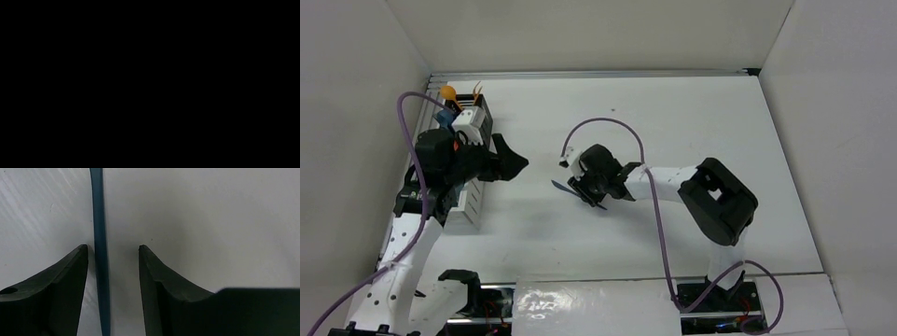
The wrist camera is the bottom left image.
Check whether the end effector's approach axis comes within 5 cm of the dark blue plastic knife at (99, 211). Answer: yes
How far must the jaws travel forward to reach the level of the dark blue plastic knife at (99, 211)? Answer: The dark blue plastic knife at (99, 211) is 0.6 in ahead.
